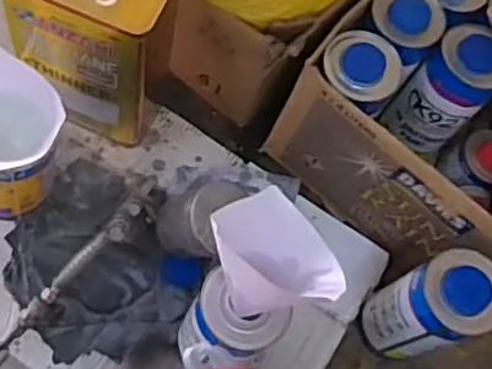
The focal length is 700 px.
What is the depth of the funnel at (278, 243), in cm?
61.3
